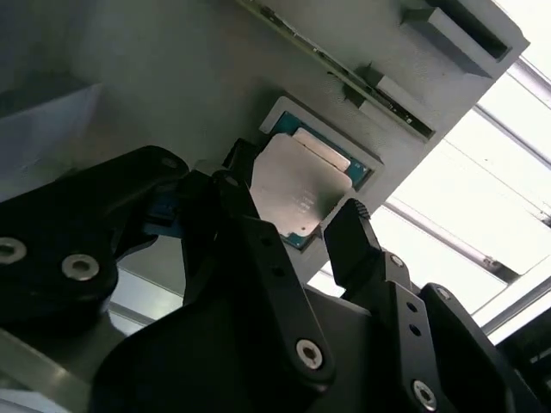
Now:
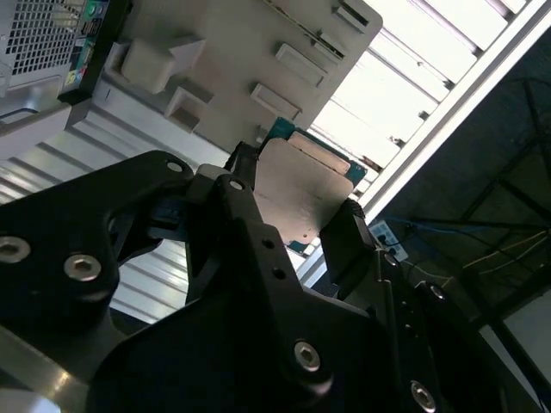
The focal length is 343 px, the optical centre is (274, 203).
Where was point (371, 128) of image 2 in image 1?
[456, 252]
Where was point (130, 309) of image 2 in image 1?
out of view
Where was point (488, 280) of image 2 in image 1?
hidden
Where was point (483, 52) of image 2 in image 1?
out of view
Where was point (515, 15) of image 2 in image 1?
out of view
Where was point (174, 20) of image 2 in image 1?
[16, 38]
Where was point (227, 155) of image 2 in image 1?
[173, 293]
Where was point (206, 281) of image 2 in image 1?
on the gripper
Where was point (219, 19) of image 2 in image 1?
[123, 37]
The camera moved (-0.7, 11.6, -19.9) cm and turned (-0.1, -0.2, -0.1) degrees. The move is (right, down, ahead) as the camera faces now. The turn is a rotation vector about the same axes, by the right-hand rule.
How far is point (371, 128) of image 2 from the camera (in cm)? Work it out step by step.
In image 1: (456, 252)
Lens distortion: small
Corrected for the turn = (456, 252) rotated by (0.1, 0.2, 0.1) degrees = (457, 252)
Parallax in y = 252 - 128 = 124 px
Pixels from centre = 252 - 203 = 49 px
Depth = (focal length × move down - pixels from centre × move ahead) / parallax = (343 × 11.6 - 49 × (-19.9)) / 124 = (3978.8 - (-975.1)) / 124 = 4953.9 / 124 = 40.0 cm
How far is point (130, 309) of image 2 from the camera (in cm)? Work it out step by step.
In image 1: out of view, so can't triangulate
Estimated depth ≈ 54.8 cm
